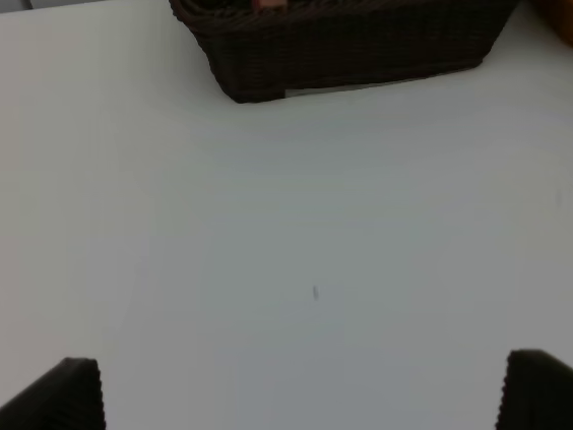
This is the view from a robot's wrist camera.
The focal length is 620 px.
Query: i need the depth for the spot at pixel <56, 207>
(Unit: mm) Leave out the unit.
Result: 464
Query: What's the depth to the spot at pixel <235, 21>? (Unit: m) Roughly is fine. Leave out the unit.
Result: 0.46
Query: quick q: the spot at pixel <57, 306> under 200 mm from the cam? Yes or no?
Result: no
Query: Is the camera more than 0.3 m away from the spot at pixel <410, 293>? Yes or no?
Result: yes
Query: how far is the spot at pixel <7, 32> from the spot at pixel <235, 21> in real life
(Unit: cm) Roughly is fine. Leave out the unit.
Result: 28
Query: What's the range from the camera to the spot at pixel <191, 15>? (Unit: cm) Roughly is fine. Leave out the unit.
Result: 46
